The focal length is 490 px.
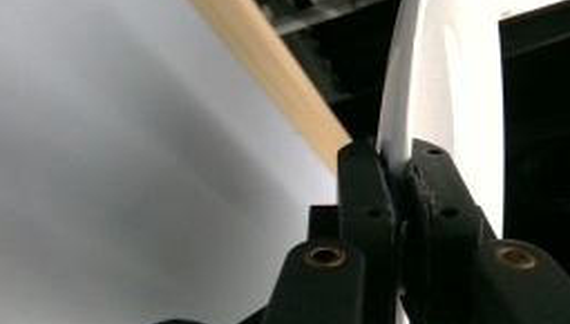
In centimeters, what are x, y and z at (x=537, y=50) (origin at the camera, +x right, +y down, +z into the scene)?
(75.9, -33.6, 136.8)

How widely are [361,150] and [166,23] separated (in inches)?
5.88

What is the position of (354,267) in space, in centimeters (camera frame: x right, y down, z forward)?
(1.0, 1.5, 6.8)

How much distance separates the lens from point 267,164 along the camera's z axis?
0.287m

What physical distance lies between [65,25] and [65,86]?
0.023m

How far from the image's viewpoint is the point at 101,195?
0.181 meters

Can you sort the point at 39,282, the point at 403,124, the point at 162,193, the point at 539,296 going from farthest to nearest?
the point at 162,193
the point at 39,282
the point at 403,124
the point at 539,296

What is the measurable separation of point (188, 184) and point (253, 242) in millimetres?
55

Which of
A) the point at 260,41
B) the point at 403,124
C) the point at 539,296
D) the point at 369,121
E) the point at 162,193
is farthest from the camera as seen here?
the point at 369,121

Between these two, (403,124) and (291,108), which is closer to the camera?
(403,124)

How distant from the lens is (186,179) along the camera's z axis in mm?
222

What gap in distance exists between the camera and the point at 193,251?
21.6cm

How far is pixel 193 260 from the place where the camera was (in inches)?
8.48

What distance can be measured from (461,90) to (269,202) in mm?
122

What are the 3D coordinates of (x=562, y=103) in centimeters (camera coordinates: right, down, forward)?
(84.5, -17.7, 138.2)

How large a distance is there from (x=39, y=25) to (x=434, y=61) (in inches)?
6.11

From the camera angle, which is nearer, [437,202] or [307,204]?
[437,202]

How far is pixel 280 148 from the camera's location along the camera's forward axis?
1.001 feet

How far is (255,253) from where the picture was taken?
0.259 m

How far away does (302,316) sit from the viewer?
0.060 m

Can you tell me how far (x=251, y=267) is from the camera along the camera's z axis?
252 mm

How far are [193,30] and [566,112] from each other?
146.0cm

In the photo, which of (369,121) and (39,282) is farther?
(369,121)
